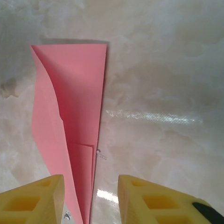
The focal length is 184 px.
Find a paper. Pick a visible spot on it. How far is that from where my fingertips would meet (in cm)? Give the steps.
Where the fingertips would meet: pixel (91, 183), depth ≈ 9.3 cm
Paper: pixel (69, 117), depth ≈ 19.0 cm
Ahead = object depth - fingertip depth = 19.0 - 9.3 = 9.7 cm
Right of the fingertips ≈ -2.2 cm
Down from the fingertips ≈ -3.2 cm
Total distance = sqrt(ahead^2 + right^2 + down^2) = sqrt(9.7^2 + (-2.2)^2 + (-3.2)^2) = 10.4 cm
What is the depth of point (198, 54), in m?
0.127
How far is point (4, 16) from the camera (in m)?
0.254
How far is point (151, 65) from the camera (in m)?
0.145
